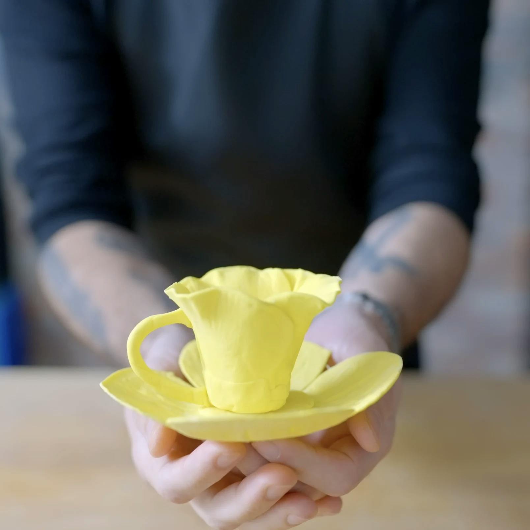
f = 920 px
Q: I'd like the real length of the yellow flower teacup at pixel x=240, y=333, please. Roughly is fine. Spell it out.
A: One hundred ten millimetres
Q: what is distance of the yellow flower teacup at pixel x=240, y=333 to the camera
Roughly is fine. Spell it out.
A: Four hundred fifty-six millimetres
